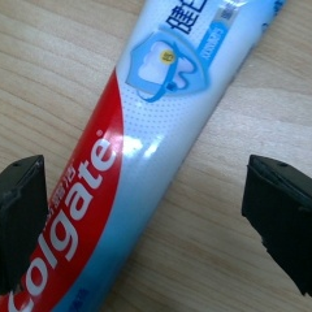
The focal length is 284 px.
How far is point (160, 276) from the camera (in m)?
0.131
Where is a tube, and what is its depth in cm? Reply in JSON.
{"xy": [138, 156], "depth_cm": 10.3}
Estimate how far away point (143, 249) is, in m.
0.132
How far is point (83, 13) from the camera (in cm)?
13.7
